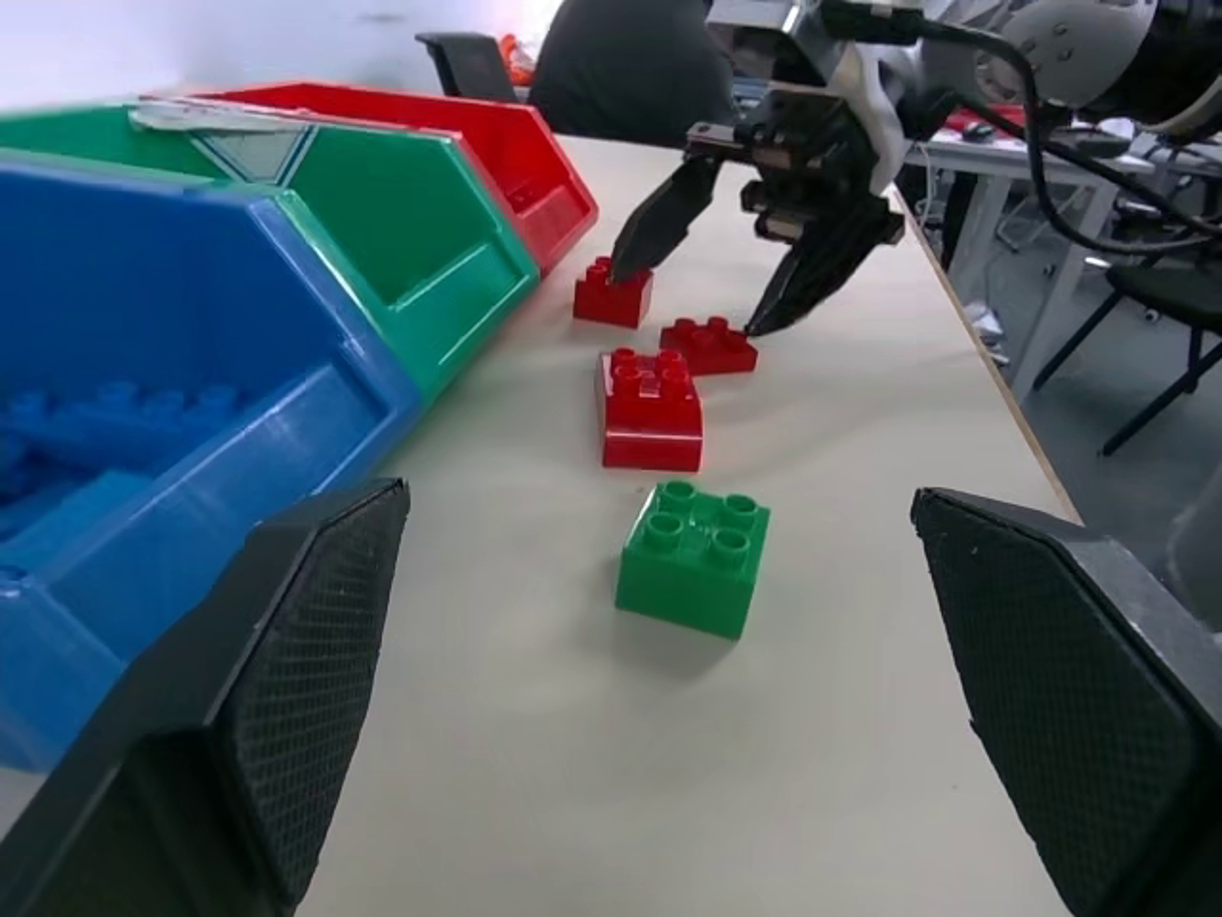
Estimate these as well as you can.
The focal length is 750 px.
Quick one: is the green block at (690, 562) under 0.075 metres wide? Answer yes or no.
yes
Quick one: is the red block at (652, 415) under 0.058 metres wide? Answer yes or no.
yes
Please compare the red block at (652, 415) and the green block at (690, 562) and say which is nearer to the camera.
the green block
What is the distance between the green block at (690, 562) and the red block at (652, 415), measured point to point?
0.082 metres
